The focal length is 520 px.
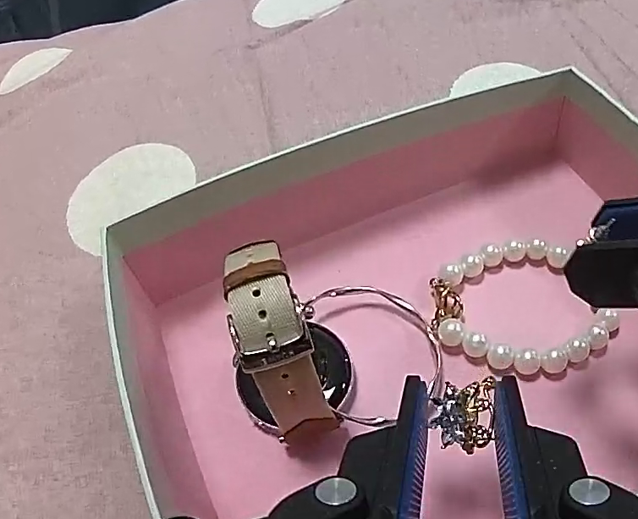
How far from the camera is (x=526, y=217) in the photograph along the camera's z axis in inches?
8.08

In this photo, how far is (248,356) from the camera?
5.00 inches

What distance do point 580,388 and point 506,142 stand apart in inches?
4.35

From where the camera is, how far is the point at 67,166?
0.255 m

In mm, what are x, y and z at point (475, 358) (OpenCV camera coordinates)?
(53, 34, 171)

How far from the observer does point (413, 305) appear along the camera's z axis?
0.616 ft

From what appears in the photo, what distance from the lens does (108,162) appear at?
25.5 cm

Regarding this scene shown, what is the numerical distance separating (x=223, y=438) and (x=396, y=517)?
10.3cm

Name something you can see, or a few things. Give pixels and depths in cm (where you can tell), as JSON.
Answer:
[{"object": "thin silver hoop", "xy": [411, 314]}, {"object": "beige-strap watch", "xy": [277, 342], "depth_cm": 12.7}, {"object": "pearl bracelet", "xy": [527, 359]}]

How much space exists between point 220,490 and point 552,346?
124 millimetres

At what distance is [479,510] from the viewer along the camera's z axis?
14.1cm

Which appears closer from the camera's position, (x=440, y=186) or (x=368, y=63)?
(x=440, y=186)

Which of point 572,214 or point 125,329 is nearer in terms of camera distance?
point 125,329

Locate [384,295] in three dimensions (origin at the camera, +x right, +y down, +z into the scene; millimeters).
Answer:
(24, 13, 187)

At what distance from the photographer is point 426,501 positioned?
145 millimetres

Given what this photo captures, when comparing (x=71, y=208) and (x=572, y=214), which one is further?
(x=71, y=208)

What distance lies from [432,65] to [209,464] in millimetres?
235

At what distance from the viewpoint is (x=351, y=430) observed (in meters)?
0.162
